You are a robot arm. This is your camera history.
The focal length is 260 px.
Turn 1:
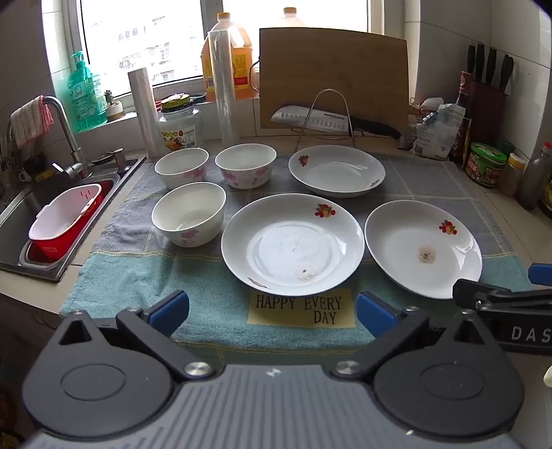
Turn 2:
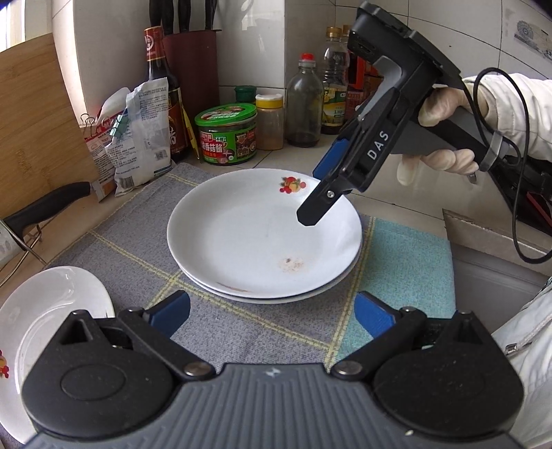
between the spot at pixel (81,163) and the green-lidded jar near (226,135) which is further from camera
green-lidded jar near (226,135)
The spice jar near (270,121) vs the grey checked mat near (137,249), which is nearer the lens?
grey checked mat
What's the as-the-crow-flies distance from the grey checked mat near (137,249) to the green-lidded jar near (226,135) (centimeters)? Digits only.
21.3
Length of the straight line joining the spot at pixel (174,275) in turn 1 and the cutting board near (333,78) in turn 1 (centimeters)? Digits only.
51.0
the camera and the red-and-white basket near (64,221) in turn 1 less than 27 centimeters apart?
no
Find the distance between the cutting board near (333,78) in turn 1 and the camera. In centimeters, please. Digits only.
49.1
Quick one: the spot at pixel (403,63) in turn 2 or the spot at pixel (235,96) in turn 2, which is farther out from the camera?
spot at pixel (235,96) in turn 2
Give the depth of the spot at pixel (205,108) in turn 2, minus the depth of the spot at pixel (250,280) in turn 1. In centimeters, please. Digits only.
14.8
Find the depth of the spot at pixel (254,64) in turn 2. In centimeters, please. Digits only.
41.0
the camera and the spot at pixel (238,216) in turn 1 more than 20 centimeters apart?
yes
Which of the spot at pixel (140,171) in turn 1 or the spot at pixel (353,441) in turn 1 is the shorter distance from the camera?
spot at pixel (353,441) in turn 1
